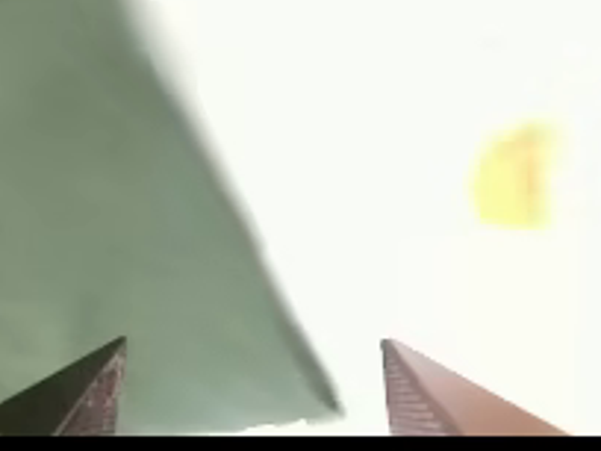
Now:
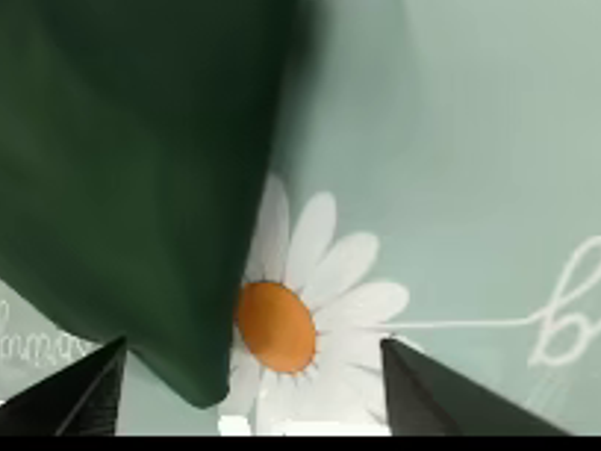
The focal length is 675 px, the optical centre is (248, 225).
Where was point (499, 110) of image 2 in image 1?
out of view
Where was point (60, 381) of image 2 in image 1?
on the gripper
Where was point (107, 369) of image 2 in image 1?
on the gripper
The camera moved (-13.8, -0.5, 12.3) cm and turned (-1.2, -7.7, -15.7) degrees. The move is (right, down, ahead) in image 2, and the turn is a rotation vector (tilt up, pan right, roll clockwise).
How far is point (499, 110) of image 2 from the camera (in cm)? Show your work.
In image 1: out of view, so can't triangulate
Depth: about 19.4 cm
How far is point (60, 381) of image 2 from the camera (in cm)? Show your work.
In image 1: it moves with the camera, so can't triangulate
Depth: about 16.0 cm
